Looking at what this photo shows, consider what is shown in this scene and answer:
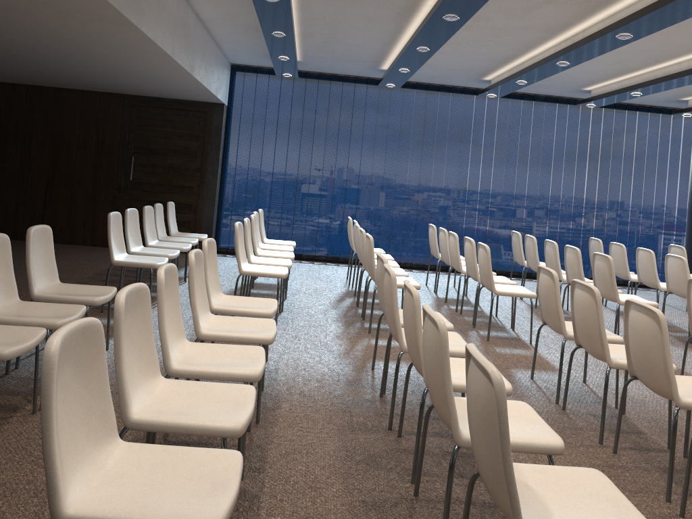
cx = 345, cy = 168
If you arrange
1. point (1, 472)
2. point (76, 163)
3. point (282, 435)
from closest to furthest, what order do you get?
1. point (1, 472)
2. point (282, 435)
3. point (76, 163)

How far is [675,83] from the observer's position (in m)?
7.17

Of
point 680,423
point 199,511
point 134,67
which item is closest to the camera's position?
point 199,511

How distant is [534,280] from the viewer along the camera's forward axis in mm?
10050

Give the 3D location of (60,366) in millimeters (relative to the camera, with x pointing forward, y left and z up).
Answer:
(1679, 809, -563)

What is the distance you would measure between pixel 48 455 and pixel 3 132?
915 centimetres

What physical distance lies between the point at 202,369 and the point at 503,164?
8151 millimetres

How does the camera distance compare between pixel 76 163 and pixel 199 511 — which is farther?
pixel 76 163

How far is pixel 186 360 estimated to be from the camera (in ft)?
9.41

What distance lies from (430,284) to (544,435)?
6.39m

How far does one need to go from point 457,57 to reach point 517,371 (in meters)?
4.41

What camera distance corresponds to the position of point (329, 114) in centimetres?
988

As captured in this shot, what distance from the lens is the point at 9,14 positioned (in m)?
4.66

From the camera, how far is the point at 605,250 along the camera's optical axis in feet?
33.3

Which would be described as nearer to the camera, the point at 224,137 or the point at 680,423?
the point at 680,423

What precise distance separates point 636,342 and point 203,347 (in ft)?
7.42

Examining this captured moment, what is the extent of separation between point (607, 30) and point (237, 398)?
4589 millimetres

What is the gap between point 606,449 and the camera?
11.0 feet

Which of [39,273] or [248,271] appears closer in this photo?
[39,273]

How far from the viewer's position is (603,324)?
350cm

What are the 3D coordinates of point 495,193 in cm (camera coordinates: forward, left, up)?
(1004, -253, -43)

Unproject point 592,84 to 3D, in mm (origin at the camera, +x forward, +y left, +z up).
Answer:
(8827, -3671, 1250)

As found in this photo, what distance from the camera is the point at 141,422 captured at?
6.99 feet
